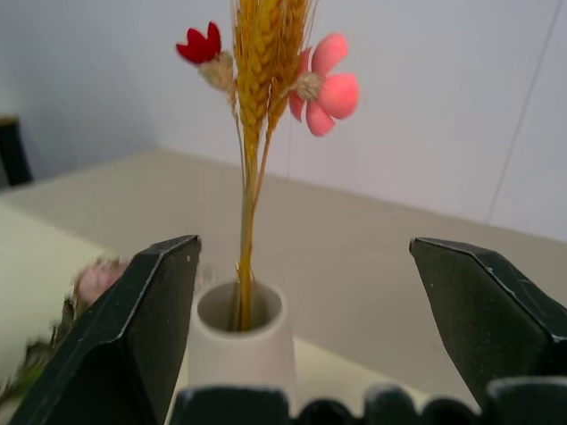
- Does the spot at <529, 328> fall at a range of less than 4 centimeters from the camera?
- no
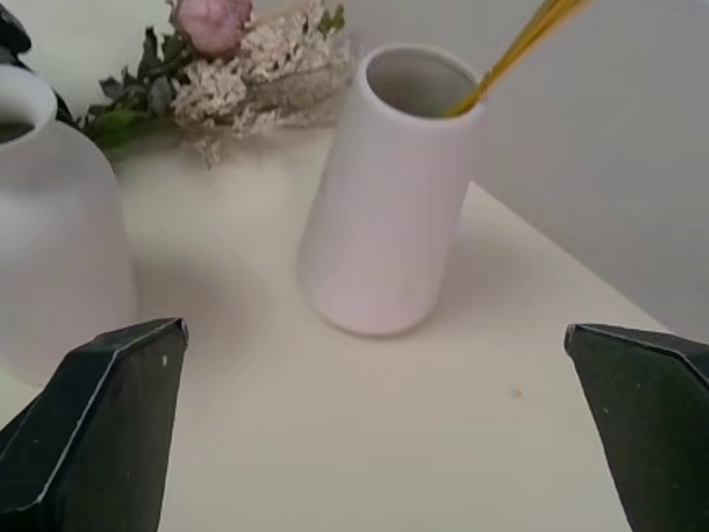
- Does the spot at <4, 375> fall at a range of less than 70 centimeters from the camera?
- yes
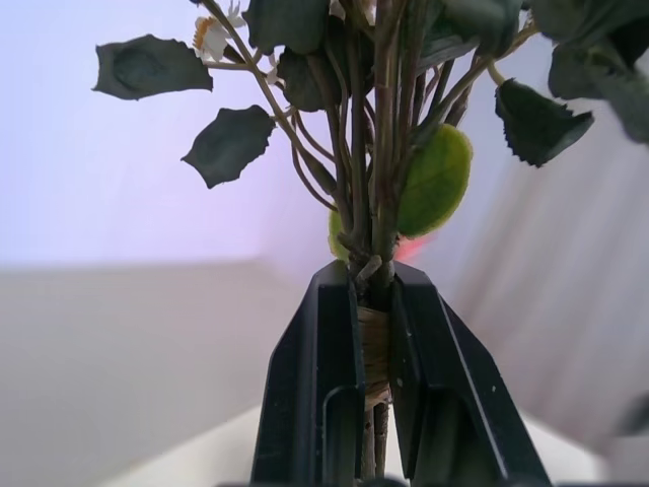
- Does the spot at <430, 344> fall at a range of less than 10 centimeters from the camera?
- yes
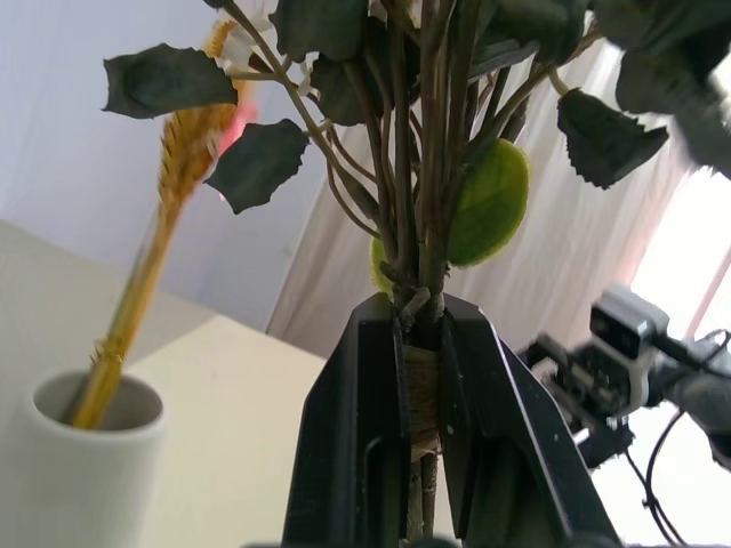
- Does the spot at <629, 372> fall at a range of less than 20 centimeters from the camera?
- no
